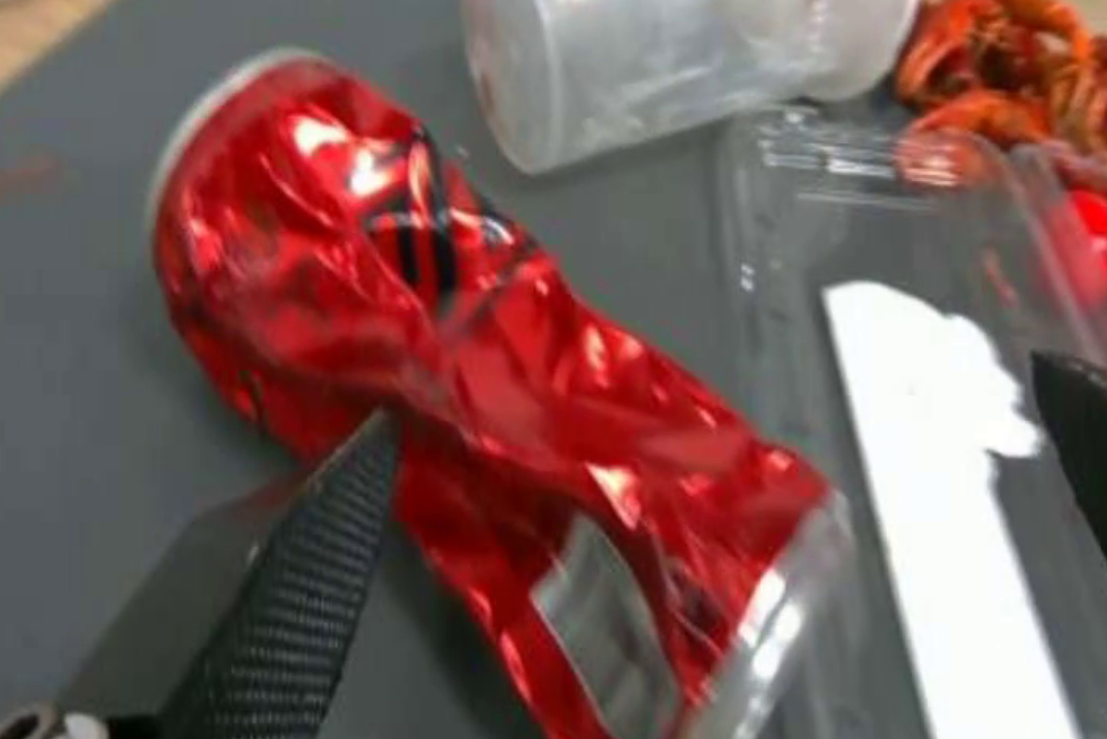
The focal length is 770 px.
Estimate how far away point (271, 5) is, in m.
0.262
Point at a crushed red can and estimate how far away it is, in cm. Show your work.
Location: (644, 555)
Edges: (188, 117), (772, 702)
Apparent size = √((772 − 188)² + (702 − 117)²) = 827 px
Real size ≈ 13.2 cm
Depth = focal length × real size ÷ apparent size = 770 × 13.2 ÷ 827 = 12.3 cm
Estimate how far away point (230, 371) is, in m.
0.153
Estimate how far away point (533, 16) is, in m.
0.208
